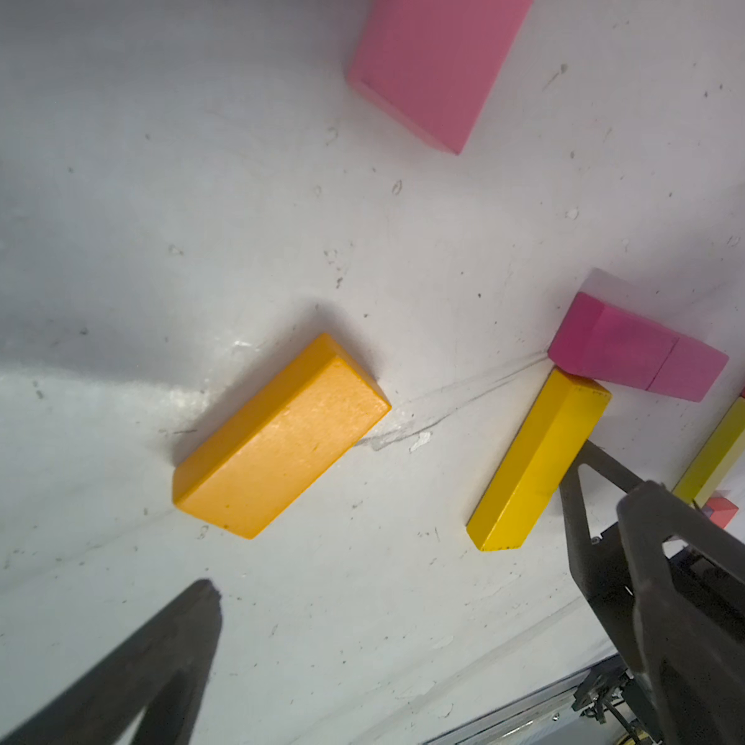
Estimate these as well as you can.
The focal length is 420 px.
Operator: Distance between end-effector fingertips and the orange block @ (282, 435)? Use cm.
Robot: 6.0 cm
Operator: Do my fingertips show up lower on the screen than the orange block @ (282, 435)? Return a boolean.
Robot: true
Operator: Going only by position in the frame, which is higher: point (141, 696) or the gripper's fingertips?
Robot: the gripper's fingertips
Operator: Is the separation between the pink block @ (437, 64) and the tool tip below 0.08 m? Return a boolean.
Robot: false
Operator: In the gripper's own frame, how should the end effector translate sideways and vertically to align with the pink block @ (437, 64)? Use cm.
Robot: right 0.1 cm, up 10.2 cm
